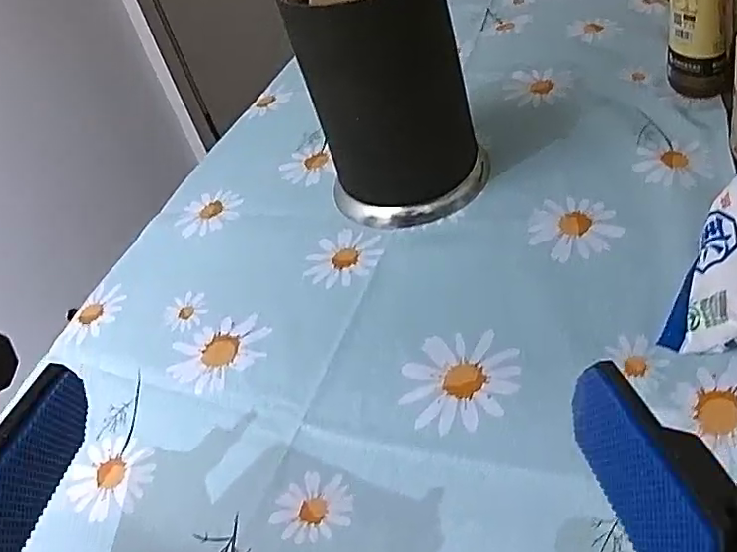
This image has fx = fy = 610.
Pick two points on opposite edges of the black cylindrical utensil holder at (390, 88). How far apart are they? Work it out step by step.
Real size ≈ 10.1 cm
Edge pixels: (314, 108), (462, 73)
Size in pixels = √((462 - 314)² + (108 - 73)²) = 152 px
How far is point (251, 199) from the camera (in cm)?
50.4
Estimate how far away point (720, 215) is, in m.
0.288
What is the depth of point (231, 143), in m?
0.594
